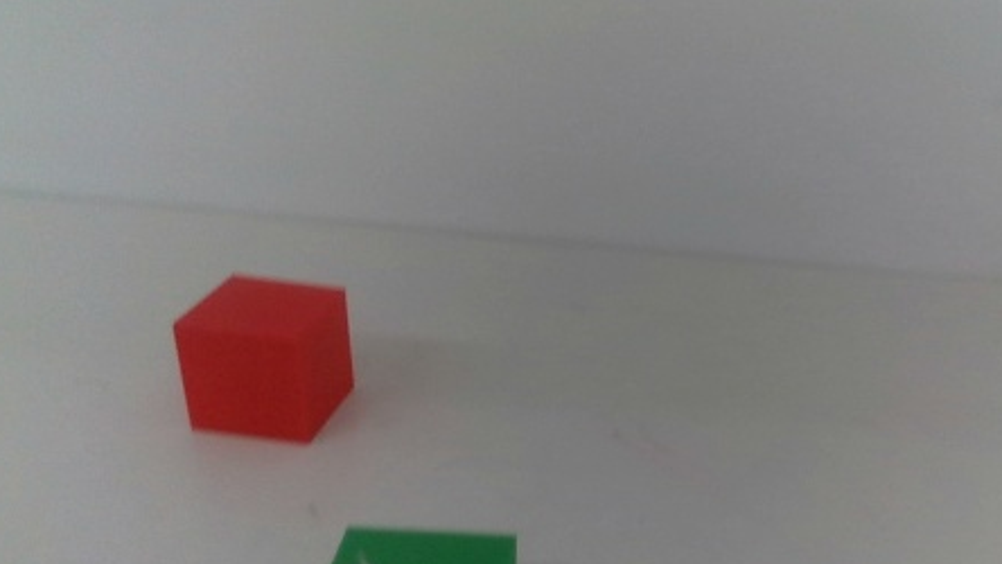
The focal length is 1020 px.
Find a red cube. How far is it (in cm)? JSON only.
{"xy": [260, 337], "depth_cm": 40.7}
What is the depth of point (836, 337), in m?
0.554
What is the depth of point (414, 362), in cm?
47.7
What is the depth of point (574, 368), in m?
0.488
